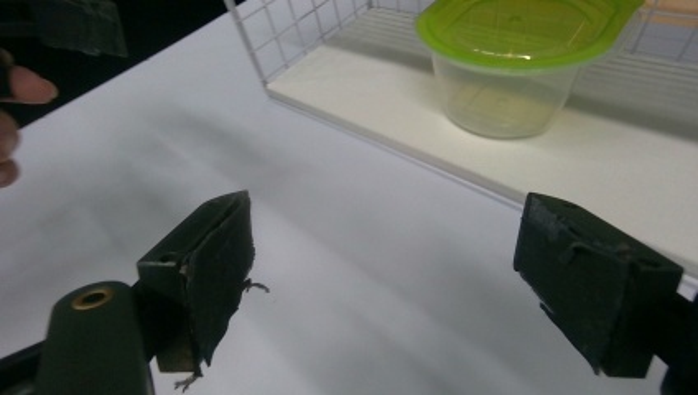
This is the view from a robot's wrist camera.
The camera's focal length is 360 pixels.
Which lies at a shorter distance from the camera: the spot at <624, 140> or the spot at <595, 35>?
the spot at <595, 35>

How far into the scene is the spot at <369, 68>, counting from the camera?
about 11.9 inches

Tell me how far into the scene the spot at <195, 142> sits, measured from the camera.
about 12.1 inches

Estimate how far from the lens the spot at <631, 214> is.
about 6.9 inches

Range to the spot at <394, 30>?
about 13.3 inches

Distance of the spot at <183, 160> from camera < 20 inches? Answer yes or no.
yes

